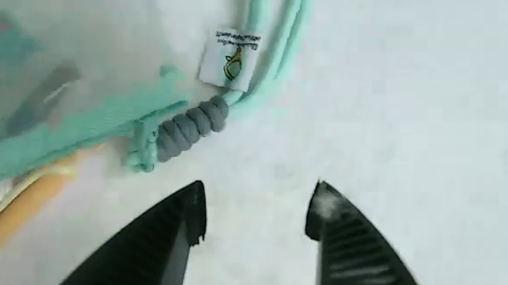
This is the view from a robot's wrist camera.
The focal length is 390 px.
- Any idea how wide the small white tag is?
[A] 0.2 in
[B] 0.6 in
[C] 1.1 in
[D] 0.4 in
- C
